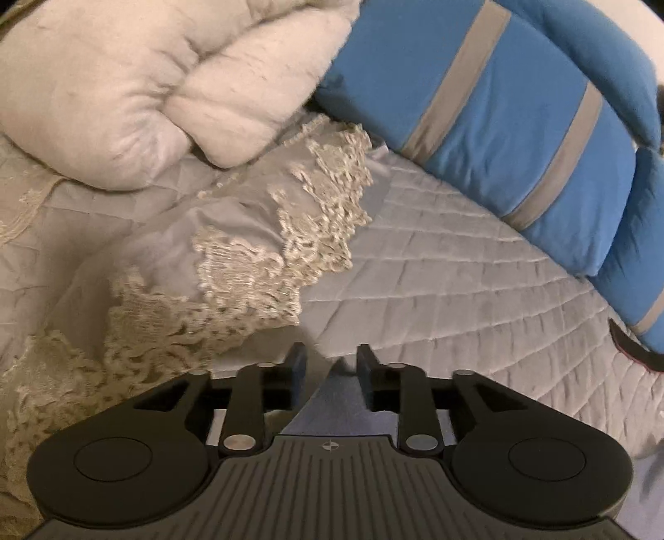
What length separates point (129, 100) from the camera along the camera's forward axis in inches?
6.33

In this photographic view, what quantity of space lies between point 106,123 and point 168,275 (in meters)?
0.127

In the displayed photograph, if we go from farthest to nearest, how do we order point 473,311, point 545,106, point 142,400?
point 545,106
point 473,311
point 142,400

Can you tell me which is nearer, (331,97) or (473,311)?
(473,311)

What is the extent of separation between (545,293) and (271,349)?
0.388m

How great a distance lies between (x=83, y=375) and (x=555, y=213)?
0.594 meters

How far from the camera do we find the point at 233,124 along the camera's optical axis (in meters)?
0.285

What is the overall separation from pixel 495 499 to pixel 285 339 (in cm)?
17.0

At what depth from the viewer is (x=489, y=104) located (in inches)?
13.96

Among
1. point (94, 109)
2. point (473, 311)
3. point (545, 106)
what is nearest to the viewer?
point (94, 109)

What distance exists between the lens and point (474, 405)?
0.070 metres

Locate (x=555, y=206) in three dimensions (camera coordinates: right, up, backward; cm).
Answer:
(36.1, 11.9, -39.1)

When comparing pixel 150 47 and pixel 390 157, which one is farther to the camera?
pixel 390 157

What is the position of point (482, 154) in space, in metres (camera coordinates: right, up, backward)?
(0.228, 0.189, -0.396)

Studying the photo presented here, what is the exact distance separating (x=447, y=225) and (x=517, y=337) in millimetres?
172

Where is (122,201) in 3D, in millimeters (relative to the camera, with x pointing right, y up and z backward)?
(-204, 78, -245)

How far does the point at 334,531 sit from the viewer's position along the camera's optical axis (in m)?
0.038

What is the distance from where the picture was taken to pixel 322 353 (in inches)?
8.12

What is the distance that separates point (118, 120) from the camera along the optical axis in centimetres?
16.2

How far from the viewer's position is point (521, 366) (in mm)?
260

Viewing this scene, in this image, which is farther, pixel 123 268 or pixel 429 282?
pixel 429 282

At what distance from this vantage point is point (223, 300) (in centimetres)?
19.3

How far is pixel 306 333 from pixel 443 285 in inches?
6.42
